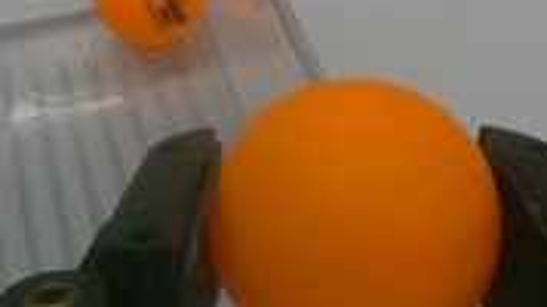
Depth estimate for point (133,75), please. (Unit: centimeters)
24.1 centimeters, roughly.
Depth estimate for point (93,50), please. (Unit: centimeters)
24.6 centimeters, roughly.
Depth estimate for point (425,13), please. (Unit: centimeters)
26.6 centimeters, roughly.
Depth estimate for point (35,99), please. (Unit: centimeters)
23.3 centimeters, roughly.
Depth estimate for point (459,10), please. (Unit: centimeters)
26.9 centimeters, roughly.
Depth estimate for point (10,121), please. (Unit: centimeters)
22.8 centimeters, roughly.
